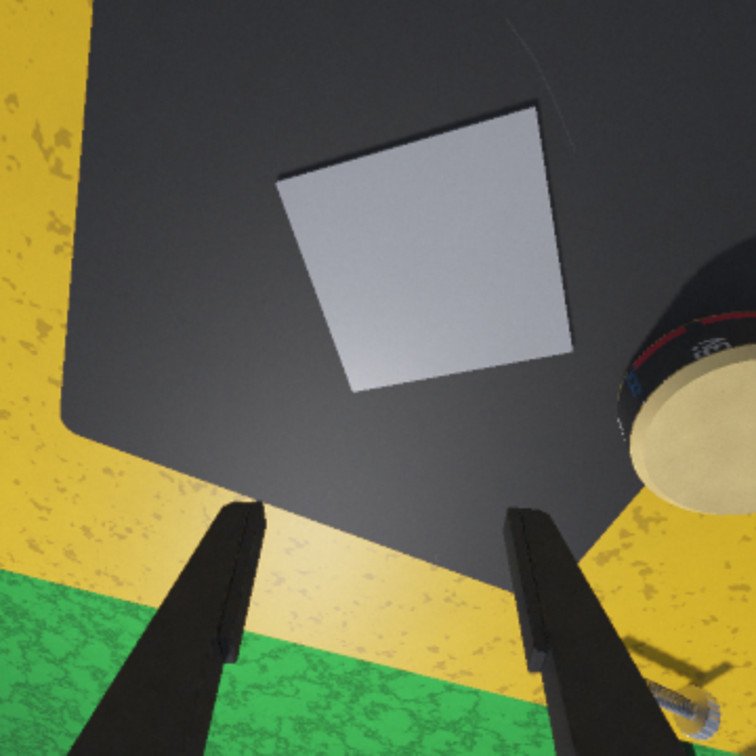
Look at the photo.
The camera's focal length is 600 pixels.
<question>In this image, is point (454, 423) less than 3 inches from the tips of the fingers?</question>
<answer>No.</answer>
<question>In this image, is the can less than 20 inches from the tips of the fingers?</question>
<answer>Yes.</answer>
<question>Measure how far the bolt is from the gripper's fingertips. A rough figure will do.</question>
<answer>14 inches.</answer>
